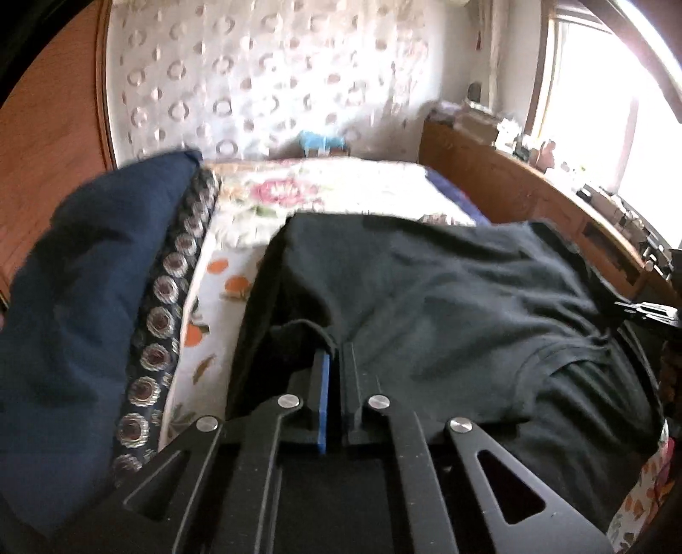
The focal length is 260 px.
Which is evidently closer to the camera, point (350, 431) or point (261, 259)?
point (350, 431)

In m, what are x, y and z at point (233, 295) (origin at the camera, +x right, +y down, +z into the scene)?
(-0.078, 0.006, 0.194)

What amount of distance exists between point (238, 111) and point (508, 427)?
191.1 centimetres

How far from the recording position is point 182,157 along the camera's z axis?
0.167 meters

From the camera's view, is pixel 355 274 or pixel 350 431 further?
pixel 355 274

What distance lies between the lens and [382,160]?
1891mm

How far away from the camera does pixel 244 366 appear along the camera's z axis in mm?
139

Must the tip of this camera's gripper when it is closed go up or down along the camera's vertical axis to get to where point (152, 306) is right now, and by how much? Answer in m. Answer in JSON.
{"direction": "up", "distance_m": 0.025}

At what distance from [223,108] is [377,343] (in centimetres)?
182.9

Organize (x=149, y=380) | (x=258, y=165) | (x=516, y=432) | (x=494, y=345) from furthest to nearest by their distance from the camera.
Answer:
(x=258, y=165)
(x=494, y=345)
(x=516, y=432)
(x=149, y=380)

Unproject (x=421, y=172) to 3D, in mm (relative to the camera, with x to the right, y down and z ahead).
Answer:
(457, -609, 1248)

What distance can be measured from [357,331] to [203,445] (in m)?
0.123

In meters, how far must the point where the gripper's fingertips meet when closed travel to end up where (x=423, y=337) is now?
0.071

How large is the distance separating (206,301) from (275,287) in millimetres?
60

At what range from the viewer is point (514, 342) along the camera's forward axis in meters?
0.169

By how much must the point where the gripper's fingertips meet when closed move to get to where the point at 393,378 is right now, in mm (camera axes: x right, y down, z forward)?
(34, 18, 14)

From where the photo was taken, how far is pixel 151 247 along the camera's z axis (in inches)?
4.67

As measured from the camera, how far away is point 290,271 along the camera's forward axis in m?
0.184

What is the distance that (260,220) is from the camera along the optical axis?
0.763 meters

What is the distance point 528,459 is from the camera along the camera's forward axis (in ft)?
0.341

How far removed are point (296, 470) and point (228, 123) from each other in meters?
1.885

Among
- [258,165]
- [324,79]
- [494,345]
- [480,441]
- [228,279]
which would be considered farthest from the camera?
[324,79]

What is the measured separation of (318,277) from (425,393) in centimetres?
10.8

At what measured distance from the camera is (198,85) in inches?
44.37

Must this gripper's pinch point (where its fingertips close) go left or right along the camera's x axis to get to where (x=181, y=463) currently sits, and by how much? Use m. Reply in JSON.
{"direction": "left", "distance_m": 0.042}

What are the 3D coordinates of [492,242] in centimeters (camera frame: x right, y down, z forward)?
(18.5, -5.4, 26.8)

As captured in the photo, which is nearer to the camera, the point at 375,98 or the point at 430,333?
the point at 430,333
